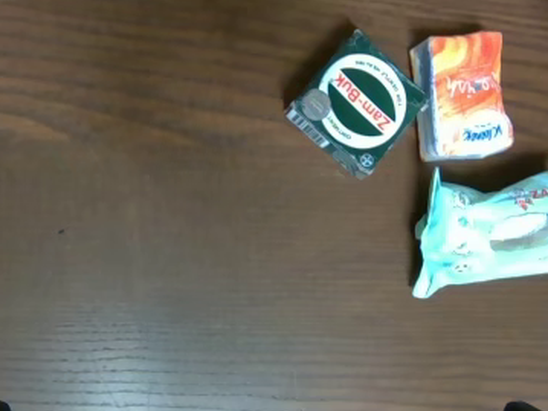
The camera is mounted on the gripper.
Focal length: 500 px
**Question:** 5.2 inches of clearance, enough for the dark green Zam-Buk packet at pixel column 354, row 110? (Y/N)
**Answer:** Y

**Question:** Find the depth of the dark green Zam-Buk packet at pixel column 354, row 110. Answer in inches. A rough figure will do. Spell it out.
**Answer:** twelve inches

